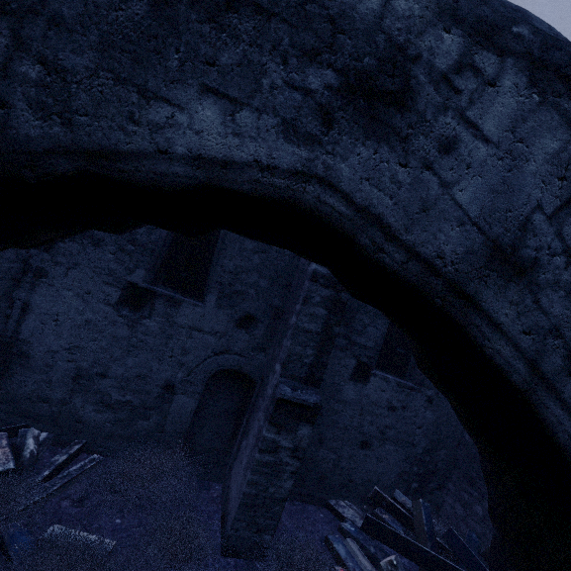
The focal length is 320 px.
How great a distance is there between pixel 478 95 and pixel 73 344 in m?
5.71

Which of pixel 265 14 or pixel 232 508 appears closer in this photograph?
pixel 265 14

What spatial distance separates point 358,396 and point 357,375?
15.5 inches

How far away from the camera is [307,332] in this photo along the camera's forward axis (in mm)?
4371

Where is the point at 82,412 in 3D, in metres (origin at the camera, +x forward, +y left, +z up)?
(4.94, 3.20, -2.01)

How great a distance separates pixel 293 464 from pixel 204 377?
207cm

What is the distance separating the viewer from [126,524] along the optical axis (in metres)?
3.89

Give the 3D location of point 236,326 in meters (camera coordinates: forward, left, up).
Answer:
(5.40, 0.85, -0.71)

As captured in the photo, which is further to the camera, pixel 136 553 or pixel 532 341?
pixel 136 553

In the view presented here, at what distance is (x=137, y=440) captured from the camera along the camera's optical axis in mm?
5089

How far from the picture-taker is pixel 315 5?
122cm

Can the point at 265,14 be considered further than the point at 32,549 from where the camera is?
No

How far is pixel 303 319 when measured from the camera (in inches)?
172

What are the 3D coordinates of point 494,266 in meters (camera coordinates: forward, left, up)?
(1.27, -0.84, 0.07)

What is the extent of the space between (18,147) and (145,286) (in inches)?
167

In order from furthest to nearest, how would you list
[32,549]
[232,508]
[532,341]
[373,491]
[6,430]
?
[373,491]
[6,430]
[232,508]
[32,549]
[532,341]

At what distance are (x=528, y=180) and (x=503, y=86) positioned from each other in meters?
0.39

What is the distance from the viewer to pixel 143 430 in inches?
201

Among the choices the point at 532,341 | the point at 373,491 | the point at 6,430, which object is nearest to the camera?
the point at 532,341

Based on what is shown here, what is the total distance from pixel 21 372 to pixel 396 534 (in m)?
6.31

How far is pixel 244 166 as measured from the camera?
120 cm

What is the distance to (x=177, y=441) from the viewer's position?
17.1 ft

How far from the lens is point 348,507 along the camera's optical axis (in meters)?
5.61
